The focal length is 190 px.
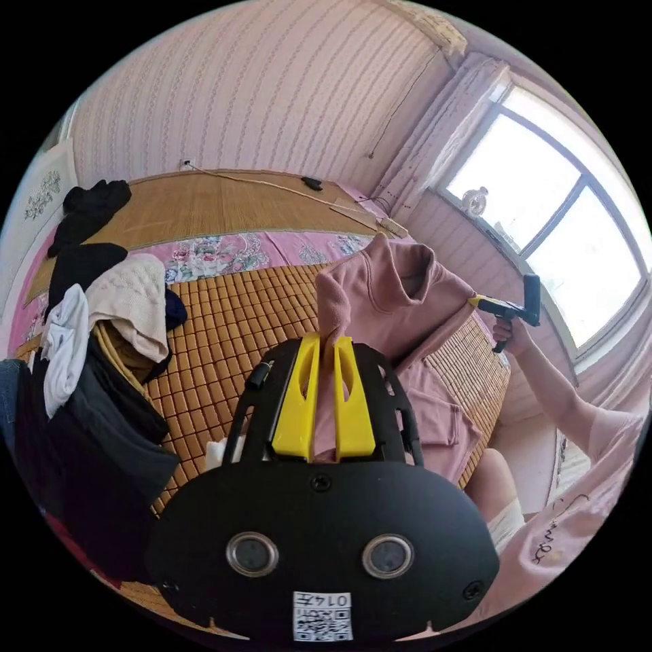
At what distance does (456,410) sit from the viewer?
493 millimetres

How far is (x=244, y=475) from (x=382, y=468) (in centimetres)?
4.2

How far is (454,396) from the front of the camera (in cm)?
53.7

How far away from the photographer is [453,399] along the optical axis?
0.52m

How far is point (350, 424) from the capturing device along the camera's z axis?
6.9cm

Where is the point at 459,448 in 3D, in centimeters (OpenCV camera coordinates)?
(38.2, 34.0, 42.1)

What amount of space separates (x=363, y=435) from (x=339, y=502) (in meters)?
0.03

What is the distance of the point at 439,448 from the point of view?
40.6 centimetres

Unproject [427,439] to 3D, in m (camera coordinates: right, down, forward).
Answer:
(0.254, 0.275, 0.411)

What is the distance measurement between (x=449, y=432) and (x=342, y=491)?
57.7 cm

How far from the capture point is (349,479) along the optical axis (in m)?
0.05

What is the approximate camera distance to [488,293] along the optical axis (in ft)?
4.14

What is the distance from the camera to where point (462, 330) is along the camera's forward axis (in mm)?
779

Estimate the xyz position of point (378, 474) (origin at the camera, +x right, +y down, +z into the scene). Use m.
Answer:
(0.015, 0.043, 0.047)

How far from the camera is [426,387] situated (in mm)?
503

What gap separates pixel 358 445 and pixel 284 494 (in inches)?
1.22
